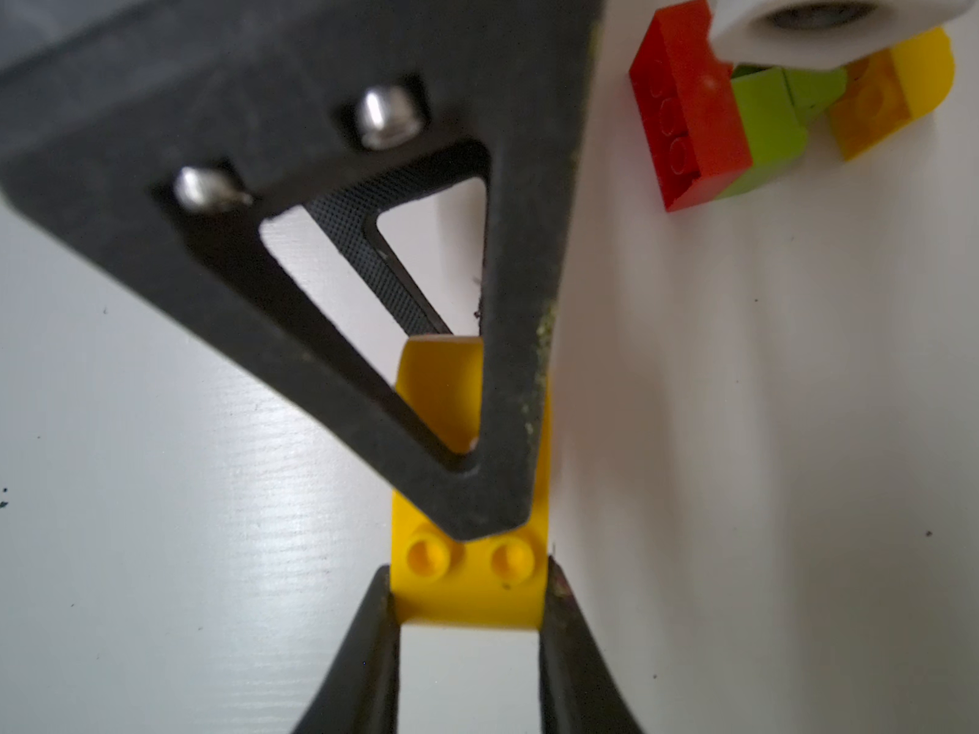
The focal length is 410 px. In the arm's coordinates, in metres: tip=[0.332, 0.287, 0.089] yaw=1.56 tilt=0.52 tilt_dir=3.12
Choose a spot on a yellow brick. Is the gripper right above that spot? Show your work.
Yellow brick: at (469, 597)
Where the gripper would land: (465, 597)
Error right in the image ≈ 0.001 m
Error up in the image ≈ 0.005 m
Image right, in the arm's axes = (cos(yaw), sin(yaw)) = (cos(1.56), sin(1.56)) = (0.011, 1.000)
Image up, in the arm's axes = (-sin(yaw), cos(yaw)) = (-1.000, 0.011)
Move = error right × image right + error up × image up = 0.001 × (0.011, 1.000) + 0.005 × (-1.000, 0.011) = (-0.005, 0.001) m
Target = tip + move = (0.332, 0.287) + (-0.005, 0.001) = (0.327, 0.288) m
Distance to move = √((-0.005)² + 0.001²) = 0.005 m
Lined up (within 0.02 m)? 0.005 < 0.02, so yes
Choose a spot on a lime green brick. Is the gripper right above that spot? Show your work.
Lime green brick: at (770, 127)
Where the gripper would land: (465, 597)
Error right in the image ≈ 0.114 m
Error up in the image ≈ 0.136 m
Image right, in the arm's axes = (cos(yaw), sin(yaw)) = (cos(1.56), sin(1.56)) = (0.011, 1.000)
Image up, in the arm's axes = (-sin(yaw), cos(yaw)) = (-1.000, 0.011)
Move = error right × image right + error up × image up = 0.114 × (0.011, 1.000) + 0.136 × (-1.000, 0.011) = (-0.135, 0.115) m
Target = tip + move = (0.332, 0.287) + (-0.135, 0.115) = (0.197, 0.402) m
Distance to move = √((-0.135)² + 0.115²) = 0.177 m
Lined up (within 0.02 m)? 0.177 ≥ 0.02, so no
